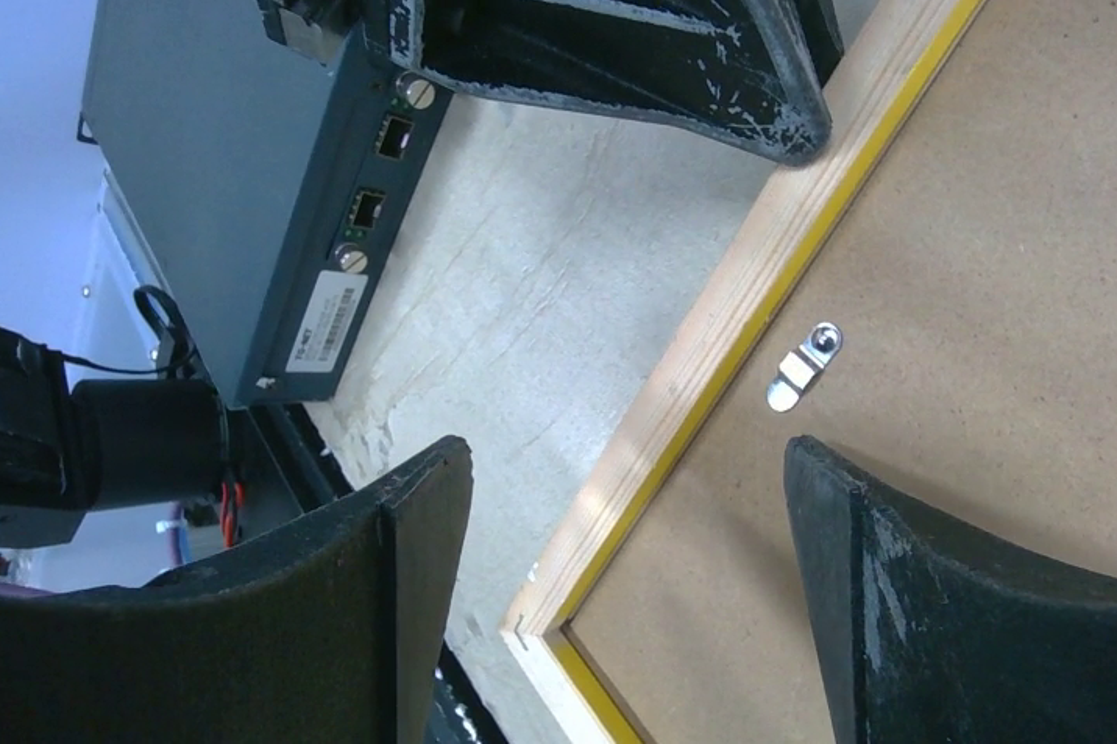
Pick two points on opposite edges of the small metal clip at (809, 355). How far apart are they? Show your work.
Real span ≈ 2.3 cm
Opposite edges: (769, 406), (834, 326)
Span in pixels = √((834 - 769)² + (406 - 326)²) = 103 px
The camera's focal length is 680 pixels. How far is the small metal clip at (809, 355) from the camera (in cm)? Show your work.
Distance from the camera = focal length · real span / span in pixels = 680 · 2.3 / 103 = 15.2 cm
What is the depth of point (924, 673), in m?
0.080
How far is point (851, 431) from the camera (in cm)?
14.7
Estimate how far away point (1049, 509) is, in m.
0.125
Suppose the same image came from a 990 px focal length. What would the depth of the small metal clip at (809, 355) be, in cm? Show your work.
Distance from the camera = focal length · real span / span in pixels = 990 · 2.3 / 103 = 22.1 cm
